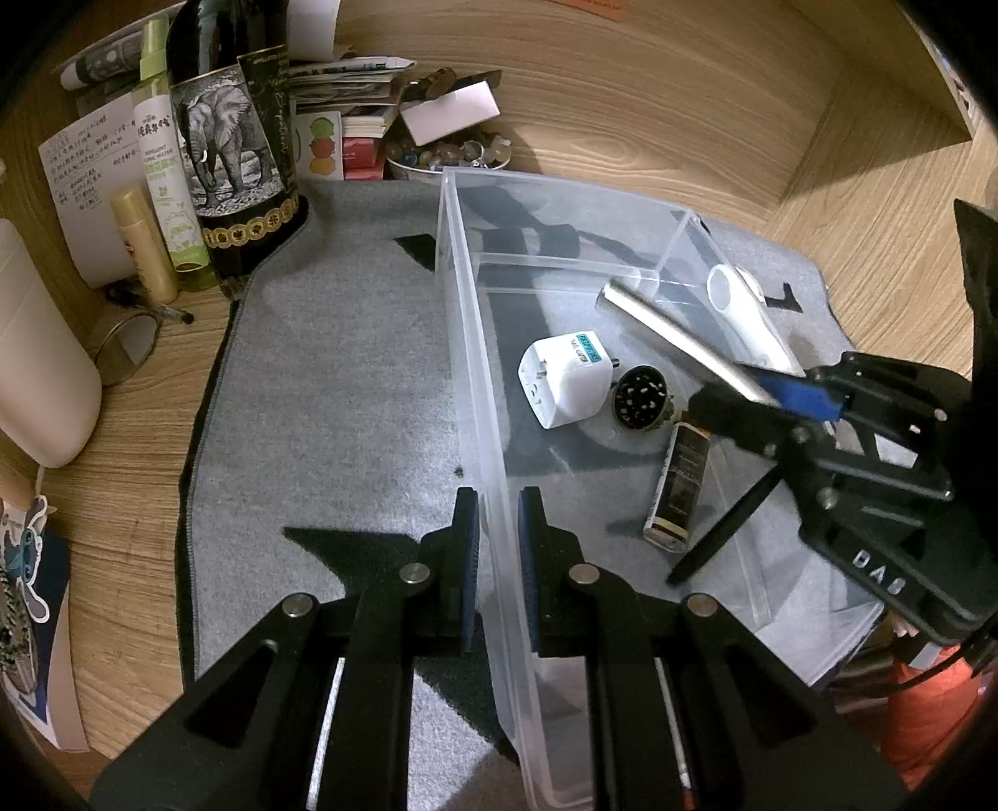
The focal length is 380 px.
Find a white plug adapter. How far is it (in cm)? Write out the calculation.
Position in the image: (566, 373)
Edges: (523, 389), (613, 366)
Span in the image = √((613 − 523)² + (389 − 366)²) = 93 px
True span ≈ 4.2 cm
Depth = focal length × true span / span in the image = 380 × 4.2 / 93 = 17.2 cm
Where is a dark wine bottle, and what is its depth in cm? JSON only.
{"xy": [241, 198], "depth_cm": 15.1}
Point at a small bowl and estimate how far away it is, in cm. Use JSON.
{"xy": [403, 173], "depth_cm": 25.4}
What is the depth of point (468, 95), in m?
0.23
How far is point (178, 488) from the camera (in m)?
0.14
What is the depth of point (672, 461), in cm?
17.4
